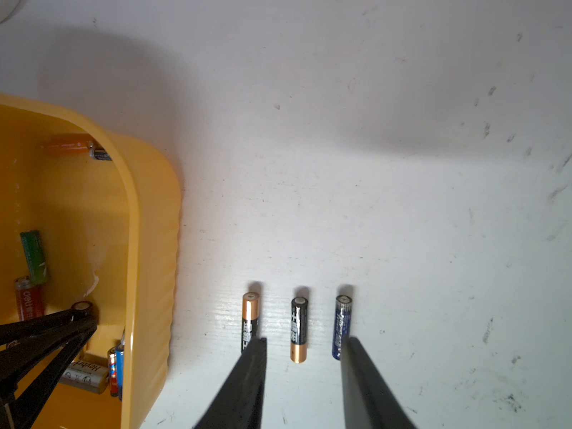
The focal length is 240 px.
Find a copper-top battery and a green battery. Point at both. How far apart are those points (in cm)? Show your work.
Copper-top battery: pixel (299, 304), depth ~ 18.9 cm
Green battery: pixel (32, 243), depth ~ 19.9 cm
Difference across the image ~ 22.5 cm
Depth difference = 19.9 - 18.9 = 1.0 cm
Distance = sqrt(difference across the image**2 + depth difference**2) = sqrt(22.5**2 + 1.0**2) = 22.5 cm
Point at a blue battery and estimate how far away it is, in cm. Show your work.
Location: (344, 302)
Edge pixels: (339, 359), (344, 295)
Apparent size = sqrt((344 - 339)**2 + (359 - 295)**2) = 64 px
Physical size ~ 5.0 cm
Depth = focal length * physical size / apparent size = 240 * 5.0 / 64 = 18.8 cm
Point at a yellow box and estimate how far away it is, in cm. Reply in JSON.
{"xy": [101, 209], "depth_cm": 19.8}
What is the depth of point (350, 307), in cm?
18.7
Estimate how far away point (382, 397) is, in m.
0.063
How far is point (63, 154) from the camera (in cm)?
19.2
